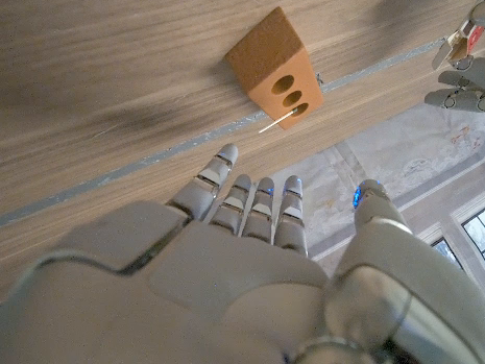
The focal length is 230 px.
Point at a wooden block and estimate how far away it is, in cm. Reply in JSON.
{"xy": [268, 57], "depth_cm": 17.2}
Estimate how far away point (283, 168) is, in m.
0.545
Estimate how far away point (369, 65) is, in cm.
32.2
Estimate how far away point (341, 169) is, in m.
0.577
